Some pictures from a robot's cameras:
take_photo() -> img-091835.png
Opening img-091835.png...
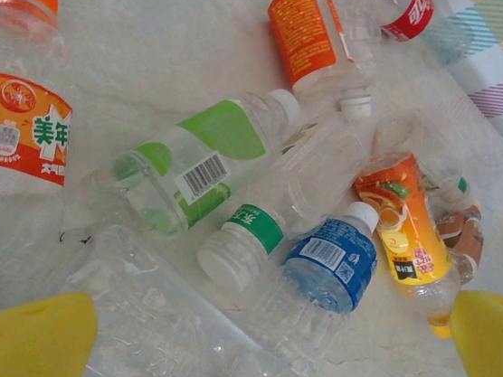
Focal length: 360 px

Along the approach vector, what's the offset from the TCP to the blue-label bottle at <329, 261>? 5.4 in
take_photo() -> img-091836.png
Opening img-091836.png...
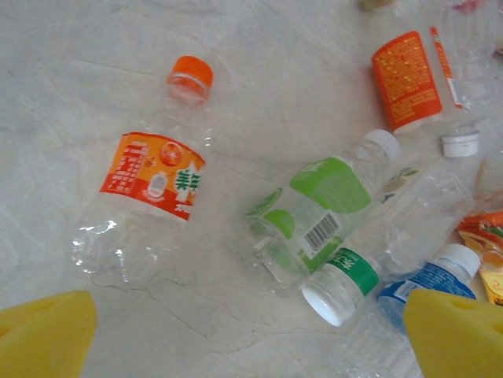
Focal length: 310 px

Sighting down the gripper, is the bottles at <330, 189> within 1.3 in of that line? no
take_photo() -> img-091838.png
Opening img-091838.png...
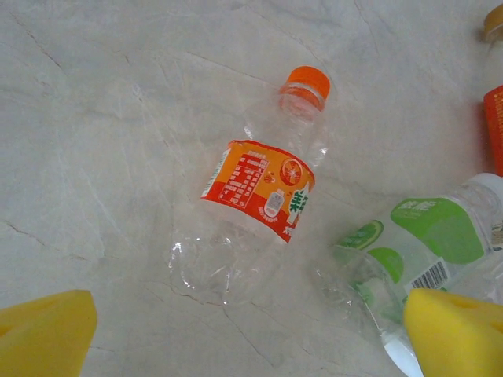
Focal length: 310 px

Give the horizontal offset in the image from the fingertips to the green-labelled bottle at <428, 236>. right by 4.4 in
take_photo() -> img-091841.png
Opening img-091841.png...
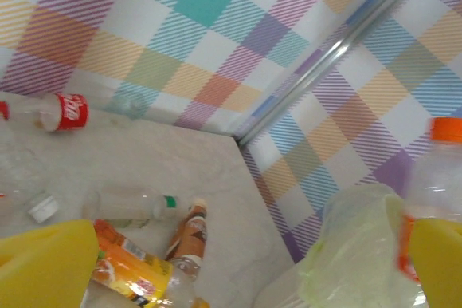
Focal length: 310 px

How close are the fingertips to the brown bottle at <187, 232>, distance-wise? 17.3 in
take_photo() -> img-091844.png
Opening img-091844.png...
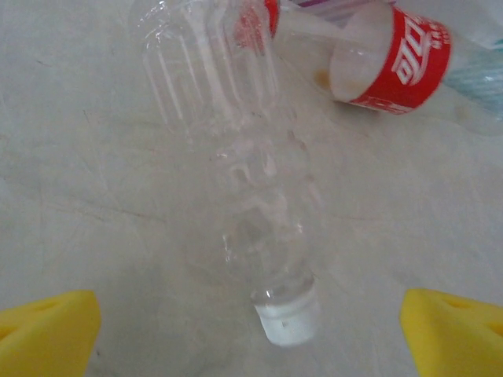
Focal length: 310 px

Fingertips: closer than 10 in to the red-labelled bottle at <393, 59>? yes
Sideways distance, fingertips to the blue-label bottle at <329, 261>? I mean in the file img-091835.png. right by 1.7 in
